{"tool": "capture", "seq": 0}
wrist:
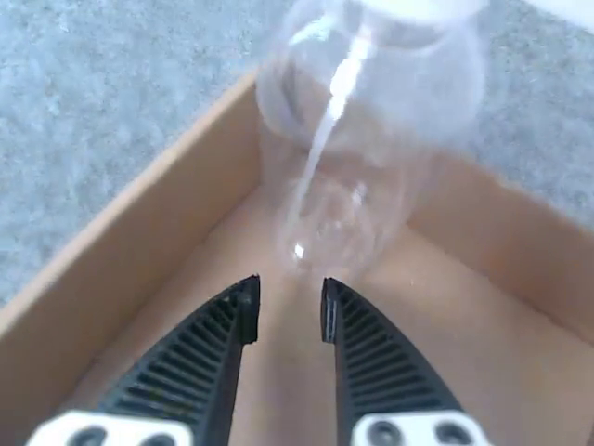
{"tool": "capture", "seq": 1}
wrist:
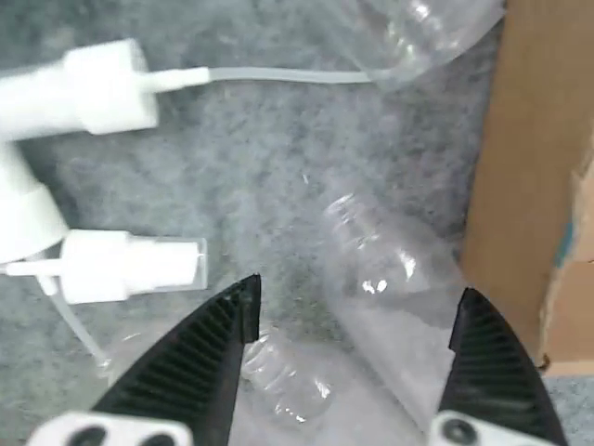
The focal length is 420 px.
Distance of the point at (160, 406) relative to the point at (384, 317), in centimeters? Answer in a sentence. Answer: The 3D distance between the point at (384, 317) and the point at (160, 406) comes to 10.9 cm.
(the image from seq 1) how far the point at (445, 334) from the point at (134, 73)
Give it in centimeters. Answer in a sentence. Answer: The vector from the point at (445, 334) to the point at (134, 73) has a length of 15.4 cm.
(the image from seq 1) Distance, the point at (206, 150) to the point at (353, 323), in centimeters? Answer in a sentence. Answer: The distance separating the point at (206, 150) and the point at (353, 323) is roughly 9.1 cm.
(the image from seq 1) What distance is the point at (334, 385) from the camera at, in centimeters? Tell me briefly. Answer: The depth at the point at (334, 385) is 18.6 cm.
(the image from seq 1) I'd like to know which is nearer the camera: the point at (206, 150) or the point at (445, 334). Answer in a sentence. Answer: Of the point at (206, 150) and the point at (445, 334), nearest the camera position is the point at (206, 150).
